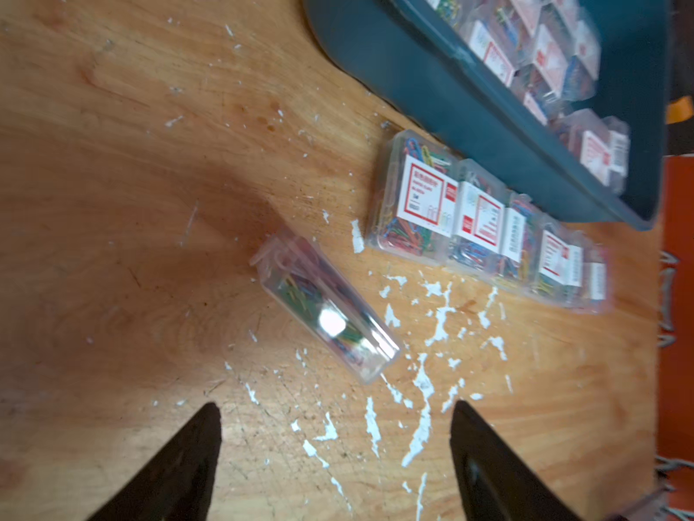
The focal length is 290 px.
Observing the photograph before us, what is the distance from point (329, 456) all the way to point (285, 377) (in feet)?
0.176

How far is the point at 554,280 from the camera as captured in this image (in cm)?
25.9

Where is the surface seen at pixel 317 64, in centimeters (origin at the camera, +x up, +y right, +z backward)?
(10.6, -1.7, -16.4)

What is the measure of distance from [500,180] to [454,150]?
0.042m

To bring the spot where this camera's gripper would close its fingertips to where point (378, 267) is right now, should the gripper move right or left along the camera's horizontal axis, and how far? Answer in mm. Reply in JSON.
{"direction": "right", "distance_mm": 24}

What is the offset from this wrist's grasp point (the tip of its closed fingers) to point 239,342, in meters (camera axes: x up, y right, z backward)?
(0.010, -0.049, -0.045)

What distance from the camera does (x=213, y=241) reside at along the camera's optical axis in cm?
13.5

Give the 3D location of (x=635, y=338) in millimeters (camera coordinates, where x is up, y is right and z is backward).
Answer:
(-106, 421, -446)

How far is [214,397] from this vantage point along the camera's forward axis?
135 millimetres

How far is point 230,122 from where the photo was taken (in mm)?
139

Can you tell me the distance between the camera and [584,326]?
1.153 feet

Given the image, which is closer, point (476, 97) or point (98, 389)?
point (98, 389)

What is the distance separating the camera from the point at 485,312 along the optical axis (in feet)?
0.814

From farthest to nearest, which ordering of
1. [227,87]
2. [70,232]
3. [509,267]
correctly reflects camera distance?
[509,267] > [227,87] > [70,232]

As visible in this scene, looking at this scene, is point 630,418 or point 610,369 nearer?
point 610,369

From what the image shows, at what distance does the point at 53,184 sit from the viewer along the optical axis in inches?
4.13

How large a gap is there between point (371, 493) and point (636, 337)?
0.490 meters

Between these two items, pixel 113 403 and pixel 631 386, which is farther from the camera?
pixel 631 386

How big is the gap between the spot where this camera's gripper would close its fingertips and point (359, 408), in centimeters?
9.1

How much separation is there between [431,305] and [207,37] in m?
0.199

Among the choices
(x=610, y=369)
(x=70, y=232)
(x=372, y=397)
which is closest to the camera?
(x=70, y=232)

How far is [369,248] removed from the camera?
0.184 m

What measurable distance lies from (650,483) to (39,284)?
74.6 cm

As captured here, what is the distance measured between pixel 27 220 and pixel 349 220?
0.460 feet

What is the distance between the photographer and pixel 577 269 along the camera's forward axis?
0.918ft

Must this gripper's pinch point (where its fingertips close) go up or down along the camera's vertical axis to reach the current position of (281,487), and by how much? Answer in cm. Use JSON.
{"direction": "down", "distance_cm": 6.2}

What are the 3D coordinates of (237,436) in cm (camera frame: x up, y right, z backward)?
(-7.9, -5.3, -14.1)
